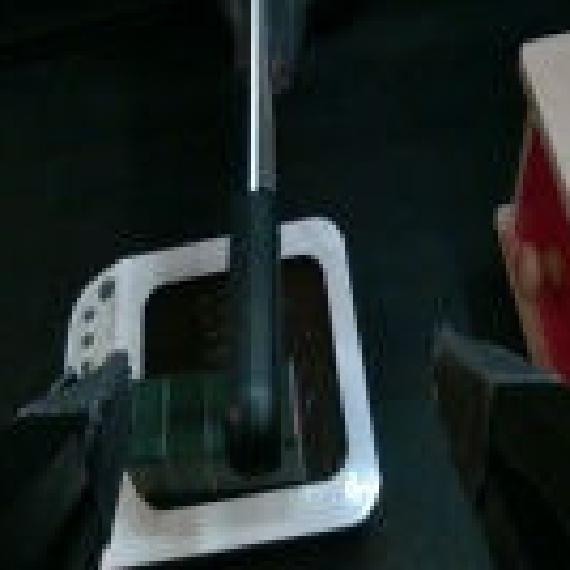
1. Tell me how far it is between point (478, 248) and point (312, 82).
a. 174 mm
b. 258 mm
a
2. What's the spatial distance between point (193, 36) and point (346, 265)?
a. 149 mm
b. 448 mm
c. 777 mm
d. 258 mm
d
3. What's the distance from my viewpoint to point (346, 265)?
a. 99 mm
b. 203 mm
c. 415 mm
c
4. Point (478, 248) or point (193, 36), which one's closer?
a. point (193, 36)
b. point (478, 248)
b
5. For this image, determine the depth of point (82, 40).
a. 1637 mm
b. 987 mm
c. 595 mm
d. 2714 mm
c
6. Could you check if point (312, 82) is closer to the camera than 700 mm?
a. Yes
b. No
a
